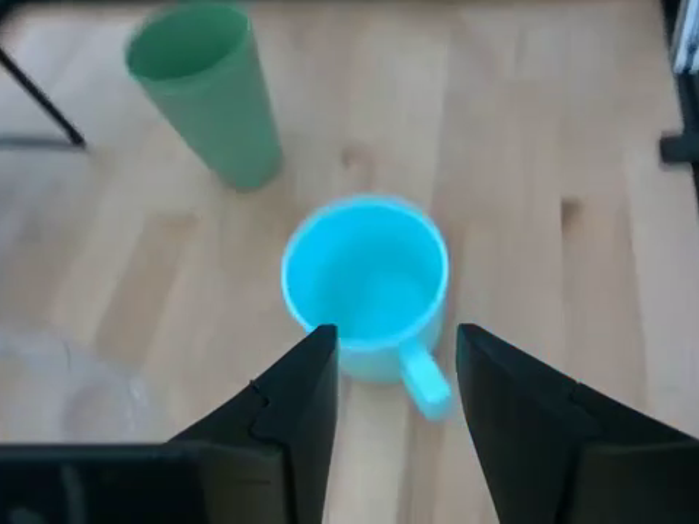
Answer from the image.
Turn the image a quarter turn anticlockwise: which of the cyan mug or the green cup is then nearer the right-hand edge? Answer: the cyan mug
From the camera's view, is it untrue that the green cup is not to the right of the cyan mug? Answer: no
After a quarter turn counterclockwise, is the green cup above or below the cyan mug? Answer: below
Suppose the image is rotated 180 degrees. Which of the green cup or the cyan mug would end up nearer the bottom edge? Answer: the green cup
